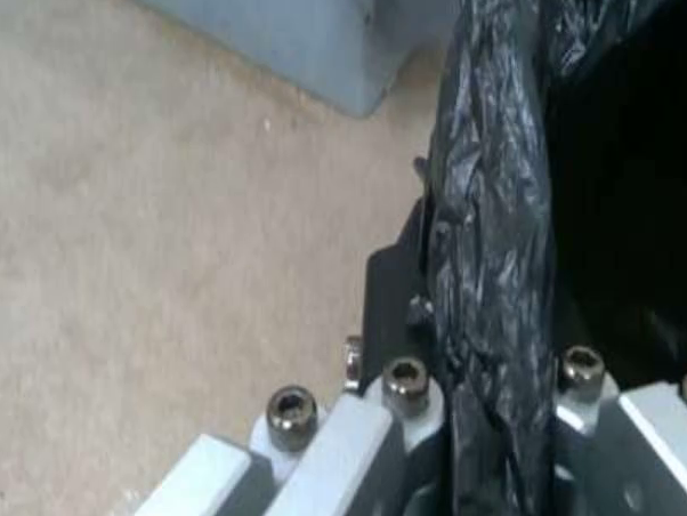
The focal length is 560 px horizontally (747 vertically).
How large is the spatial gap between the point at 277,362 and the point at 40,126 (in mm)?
375

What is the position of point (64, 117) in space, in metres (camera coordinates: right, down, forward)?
(-0.325, -0.124, 0.674)

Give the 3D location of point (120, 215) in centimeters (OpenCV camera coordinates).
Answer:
(-23.3, -3.3, 60.4)

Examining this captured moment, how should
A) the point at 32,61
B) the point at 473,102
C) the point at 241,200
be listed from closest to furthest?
the point at 473,102
the point at 241,200
the point at 32,61

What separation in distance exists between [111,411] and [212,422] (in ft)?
0.295

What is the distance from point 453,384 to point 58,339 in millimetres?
517

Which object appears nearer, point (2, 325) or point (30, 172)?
point (2, 325)

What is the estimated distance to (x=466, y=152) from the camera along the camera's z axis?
4.62 inches

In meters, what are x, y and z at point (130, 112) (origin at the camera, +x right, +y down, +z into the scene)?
(-0.249, -0.128, 0.674)

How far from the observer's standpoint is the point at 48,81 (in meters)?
0.702

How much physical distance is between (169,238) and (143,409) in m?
0.144

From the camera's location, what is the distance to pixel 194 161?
0.638 m

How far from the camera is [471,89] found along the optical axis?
0.120 m

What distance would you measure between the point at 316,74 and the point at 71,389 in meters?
0.352

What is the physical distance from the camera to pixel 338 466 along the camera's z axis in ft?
0.264

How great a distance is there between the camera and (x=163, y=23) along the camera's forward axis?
2.464 ft

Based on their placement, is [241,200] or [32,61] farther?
[32,61]

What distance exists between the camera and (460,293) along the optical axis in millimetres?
110

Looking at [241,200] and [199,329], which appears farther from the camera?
[241,200]

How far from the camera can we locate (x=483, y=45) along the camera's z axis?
0.389 ft

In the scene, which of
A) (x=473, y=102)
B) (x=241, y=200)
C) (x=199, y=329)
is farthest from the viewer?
(x=241, y=200)

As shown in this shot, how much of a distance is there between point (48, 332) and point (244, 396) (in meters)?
0.195

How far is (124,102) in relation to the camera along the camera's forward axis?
2.240 ft
